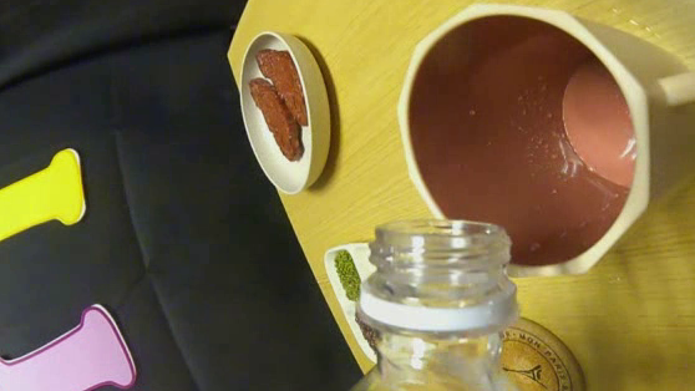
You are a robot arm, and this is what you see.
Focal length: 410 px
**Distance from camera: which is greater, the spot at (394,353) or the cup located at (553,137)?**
The cup located at (553,137)

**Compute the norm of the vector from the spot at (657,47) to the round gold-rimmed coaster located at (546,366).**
239 millimetres

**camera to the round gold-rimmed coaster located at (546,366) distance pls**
231 millimetres

